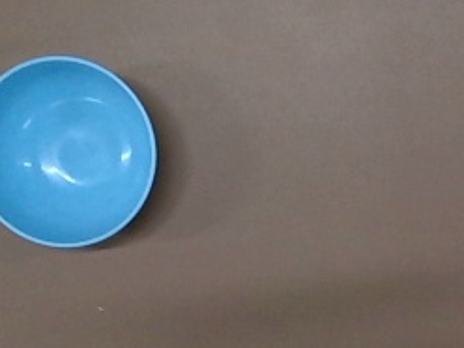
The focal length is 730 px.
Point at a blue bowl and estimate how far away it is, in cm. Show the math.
Position in the image: (62, 139)
Opposite edges: (62, 57), (62, 246)
Size in pixels = 246 - 57 = 189 px
Physical size ≈ 13.6 cm
Depth = focal length × physical size / size in pixels = 730 × 13.6 / 189 = 52.5 cm
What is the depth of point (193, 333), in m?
0.574
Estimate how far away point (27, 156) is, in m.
0.542
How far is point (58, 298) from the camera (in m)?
0.575
